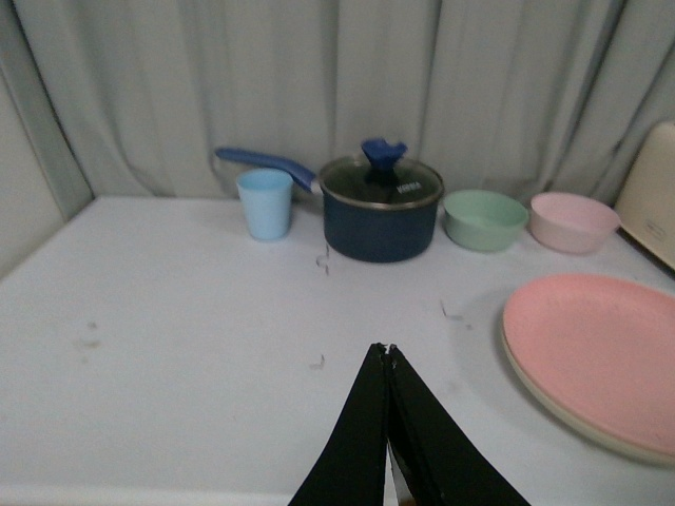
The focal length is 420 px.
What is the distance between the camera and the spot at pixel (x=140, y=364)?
41.8 cm

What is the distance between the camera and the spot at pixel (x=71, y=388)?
39.1 cm

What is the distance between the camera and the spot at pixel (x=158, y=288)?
52.0 cm

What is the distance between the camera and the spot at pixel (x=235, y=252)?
58.3 cm

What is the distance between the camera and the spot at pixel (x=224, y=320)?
47.3 cm

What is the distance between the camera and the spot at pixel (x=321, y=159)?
64.1 cm

